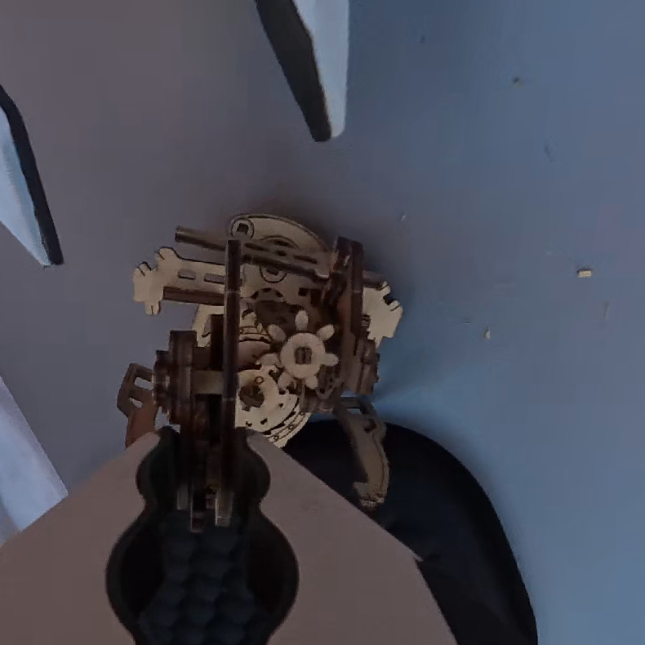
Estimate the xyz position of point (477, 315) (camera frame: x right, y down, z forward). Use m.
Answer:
(0.040, 0.002, 0.199)

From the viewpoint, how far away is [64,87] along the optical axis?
0.230 meters

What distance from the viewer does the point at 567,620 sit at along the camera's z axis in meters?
0.212

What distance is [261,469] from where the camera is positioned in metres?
0.113

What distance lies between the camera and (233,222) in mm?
201

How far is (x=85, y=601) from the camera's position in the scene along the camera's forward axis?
3.03 inches

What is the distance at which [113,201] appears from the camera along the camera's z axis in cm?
23.6

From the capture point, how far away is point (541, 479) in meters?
0.204

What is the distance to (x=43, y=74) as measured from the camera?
23.2cm

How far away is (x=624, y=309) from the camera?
0.606ft
